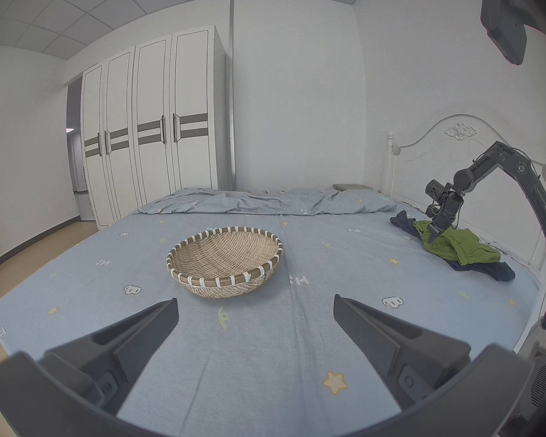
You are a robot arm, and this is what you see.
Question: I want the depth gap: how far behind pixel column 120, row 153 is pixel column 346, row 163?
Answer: 712mm.

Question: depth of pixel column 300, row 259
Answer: 494mm.

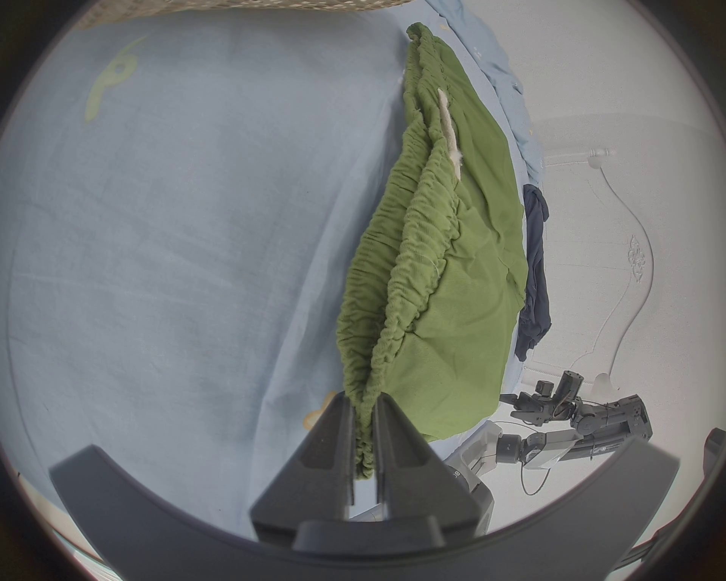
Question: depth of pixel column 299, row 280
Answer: 83mm.

